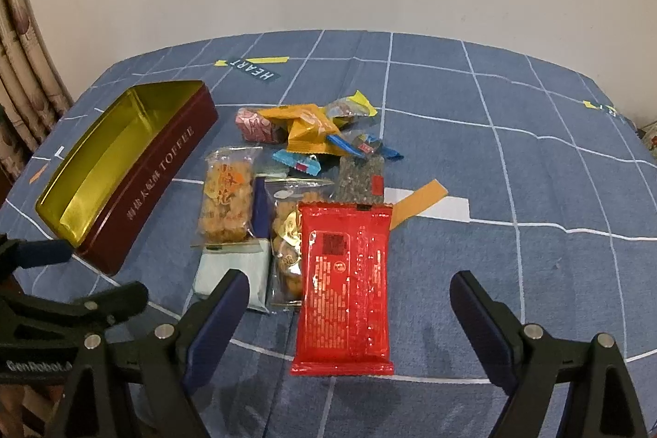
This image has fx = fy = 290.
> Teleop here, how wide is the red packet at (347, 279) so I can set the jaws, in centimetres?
About 5.1 centimetres
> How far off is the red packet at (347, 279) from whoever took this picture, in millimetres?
About 164 millimetres
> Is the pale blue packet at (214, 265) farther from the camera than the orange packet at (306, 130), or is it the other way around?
The orange packet
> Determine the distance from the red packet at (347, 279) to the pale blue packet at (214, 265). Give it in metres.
About 0.096 metres
